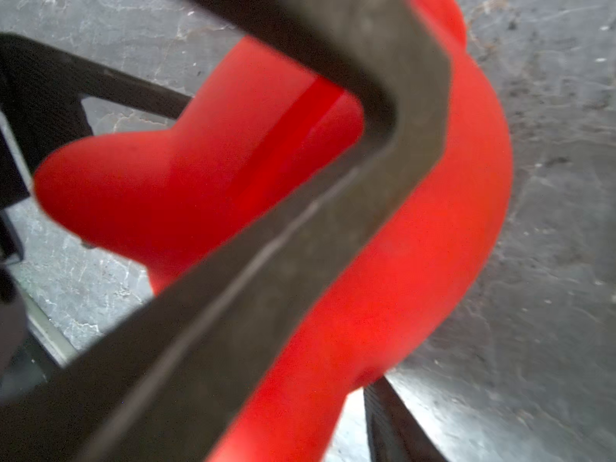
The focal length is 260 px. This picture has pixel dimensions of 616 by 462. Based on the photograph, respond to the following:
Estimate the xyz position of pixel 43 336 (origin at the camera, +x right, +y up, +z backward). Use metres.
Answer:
(-0.224, -0.083, -0.221)

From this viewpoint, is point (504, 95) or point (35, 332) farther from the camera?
point (35, 332)

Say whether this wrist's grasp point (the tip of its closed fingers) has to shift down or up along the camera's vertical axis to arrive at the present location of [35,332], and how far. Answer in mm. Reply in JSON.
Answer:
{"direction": "down", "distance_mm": 31}

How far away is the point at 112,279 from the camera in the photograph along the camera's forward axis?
7.88 inches

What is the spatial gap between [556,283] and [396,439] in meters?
0.108

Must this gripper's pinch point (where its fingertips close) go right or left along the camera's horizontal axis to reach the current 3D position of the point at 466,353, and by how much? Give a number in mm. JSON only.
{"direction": "right", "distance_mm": 75}

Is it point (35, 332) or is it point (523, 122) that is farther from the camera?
point (35, 332)

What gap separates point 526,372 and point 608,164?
0.093m

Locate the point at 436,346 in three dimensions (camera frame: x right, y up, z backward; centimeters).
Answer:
(6.4, -5.4, -12.8)

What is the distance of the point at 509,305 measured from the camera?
12.0 centimetres

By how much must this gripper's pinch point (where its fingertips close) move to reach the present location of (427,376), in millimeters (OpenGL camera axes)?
(58, -17, -34)

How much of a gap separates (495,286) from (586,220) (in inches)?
1.79

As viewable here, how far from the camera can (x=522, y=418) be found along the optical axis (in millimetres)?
116

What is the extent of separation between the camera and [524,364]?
0.117 meters

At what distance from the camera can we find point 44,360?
0.211 metres

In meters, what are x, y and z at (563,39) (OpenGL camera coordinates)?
(0.118, 0.082, -0.119)

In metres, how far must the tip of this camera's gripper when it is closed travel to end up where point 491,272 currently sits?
0.096

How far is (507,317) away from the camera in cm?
12.0

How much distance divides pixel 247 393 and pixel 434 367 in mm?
125

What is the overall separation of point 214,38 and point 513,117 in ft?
0.618

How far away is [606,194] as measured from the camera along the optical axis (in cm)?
11.1

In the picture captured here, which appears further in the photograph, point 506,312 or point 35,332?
point 35,332

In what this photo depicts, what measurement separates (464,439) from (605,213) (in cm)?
11.4

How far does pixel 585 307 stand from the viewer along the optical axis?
0.366ft

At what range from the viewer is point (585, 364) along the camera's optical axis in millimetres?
110
